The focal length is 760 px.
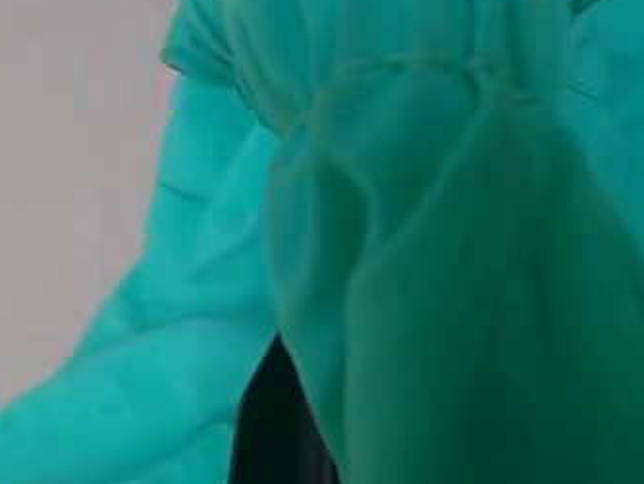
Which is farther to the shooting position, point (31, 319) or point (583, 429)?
point (31, 319)

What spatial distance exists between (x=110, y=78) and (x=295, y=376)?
196 mm

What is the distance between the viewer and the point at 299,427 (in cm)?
7.1

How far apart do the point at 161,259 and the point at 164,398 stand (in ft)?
0.176

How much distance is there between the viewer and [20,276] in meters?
0.225

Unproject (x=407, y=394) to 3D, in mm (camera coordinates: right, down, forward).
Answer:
(7, 13, 64)

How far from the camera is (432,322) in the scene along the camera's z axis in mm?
65

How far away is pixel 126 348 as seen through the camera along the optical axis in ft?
0.573

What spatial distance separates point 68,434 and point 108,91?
118 mm

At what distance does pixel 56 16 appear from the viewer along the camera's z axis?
0.264 metres

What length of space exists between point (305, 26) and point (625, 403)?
4.7 centimetres

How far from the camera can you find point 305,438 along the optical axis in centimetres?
7.1

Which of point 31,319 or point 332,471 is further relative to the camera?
point 31,319

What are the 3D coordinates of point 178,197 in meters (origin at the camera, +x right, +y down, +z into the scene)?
(-0.040, -0.012, 0.212)

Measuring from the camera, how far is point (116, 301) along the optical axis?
21.1 cm

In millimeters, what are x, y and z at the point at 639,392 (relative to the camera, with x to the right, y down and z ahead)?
(28, 13, 68)

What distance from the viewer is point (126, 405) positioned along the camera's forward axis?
169 millimetres

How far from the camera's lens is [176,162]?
206 millimetres

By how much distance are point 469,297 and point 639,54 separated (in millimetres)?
156
